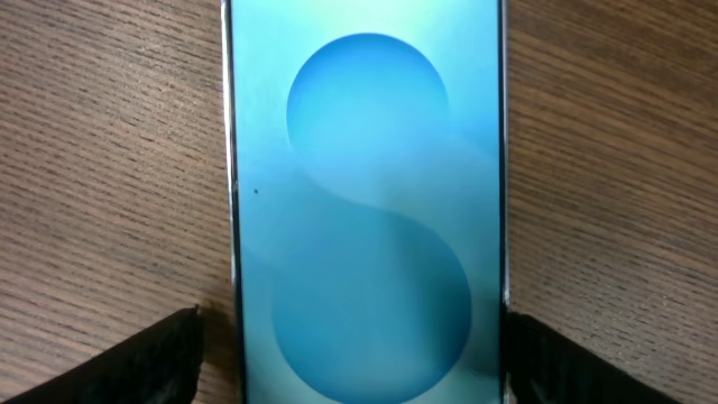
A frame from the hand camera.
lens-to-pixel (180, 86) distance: 9.6 cm
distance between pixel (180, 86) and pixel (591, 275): 12.6 cm
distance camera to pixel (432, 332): 9.0 cm
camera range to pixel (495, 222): 9.1 cm
